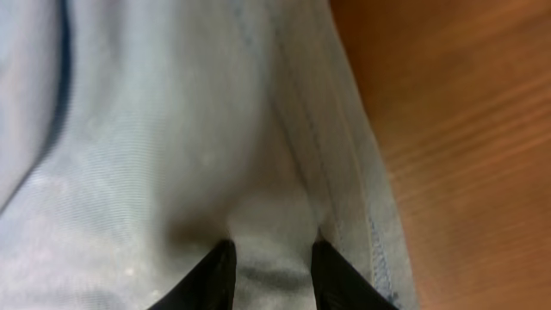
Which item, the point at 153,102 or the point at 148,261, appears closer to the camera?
the point at 153,102

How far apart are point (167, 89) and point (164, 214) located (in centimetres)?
4.0

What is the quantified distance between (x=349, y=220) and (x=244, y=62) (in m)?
0.057

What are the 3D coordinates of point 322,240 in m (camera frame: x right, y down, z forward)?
(0.016, 0.029, 0.092)

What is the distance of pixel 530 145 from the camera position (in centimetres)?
7.8

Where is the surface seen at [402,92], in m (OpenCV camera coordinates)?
(0.034, -0.016, 0.072)

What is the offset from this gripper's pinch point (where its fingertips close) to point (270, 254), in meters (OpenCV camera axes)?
(-0.001, -0.001, 0.000)

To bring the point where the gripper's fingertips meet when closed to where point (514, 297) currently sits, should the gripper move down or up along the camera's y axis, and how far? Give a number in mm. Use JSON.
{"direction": "down", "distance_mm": 20}

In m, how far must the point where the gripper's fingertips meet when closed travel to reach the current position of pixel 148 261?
0.043

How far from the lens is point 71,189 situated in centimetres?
8.6

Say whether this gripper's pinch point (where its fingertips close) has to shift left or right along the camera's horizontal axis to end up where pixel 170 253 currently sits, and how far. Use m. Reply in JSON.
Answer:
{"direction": "left", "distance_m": 0.035}

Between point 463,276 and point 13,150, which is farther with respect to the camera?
point 463,276

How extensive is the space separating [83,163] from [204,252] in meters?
0.047

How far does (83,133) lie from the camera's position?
7.9cm

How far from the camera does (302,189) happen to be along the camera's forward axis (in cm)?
8.4

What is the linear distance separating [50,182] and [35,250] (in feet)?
0.097

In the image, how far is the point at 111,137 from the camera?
7.9cm

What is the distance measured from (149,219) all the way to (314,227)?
5.3cm

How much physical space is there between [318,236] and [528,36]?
0.248 ft

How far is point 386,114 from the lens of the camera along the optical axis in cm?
7.5

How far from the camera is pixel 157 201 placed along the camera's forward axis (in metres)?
0.086

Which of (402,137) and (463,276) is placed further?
(463,276)

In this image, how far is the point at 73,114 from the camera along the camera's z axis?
0.077 metres

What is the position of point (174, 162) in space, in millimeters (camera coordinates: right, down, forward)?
(-29, 2, 81)

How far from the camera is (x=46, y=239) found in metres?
0.094
